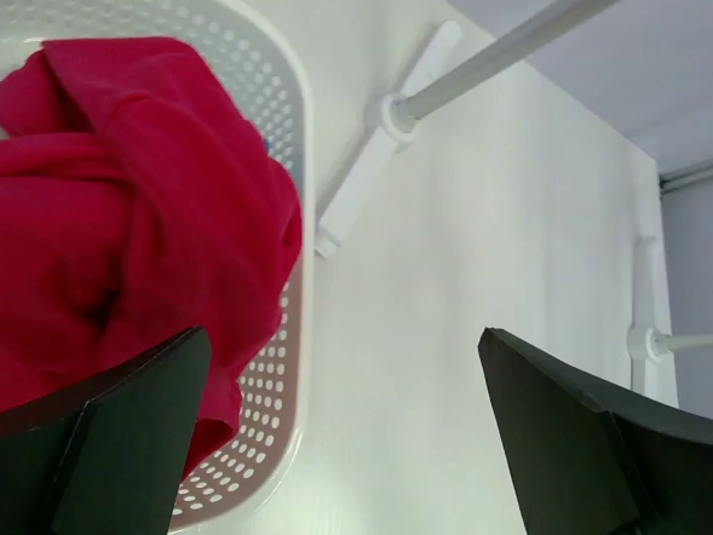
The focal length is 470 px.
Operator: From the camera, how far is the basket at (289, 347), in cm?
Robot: 31.4 centimetres
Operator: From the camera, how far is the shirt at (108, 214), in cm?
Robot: 17.0 centimetres
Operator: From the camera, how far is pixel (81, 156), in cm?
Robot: 17.4 centimetres
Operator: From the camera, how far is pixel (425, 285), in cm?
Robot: 49.8 centimetres
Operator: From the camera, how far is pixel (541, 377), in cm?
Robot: 10.4 centimetres
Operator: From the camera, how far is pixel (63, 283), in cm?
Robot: 16.8 centimetres
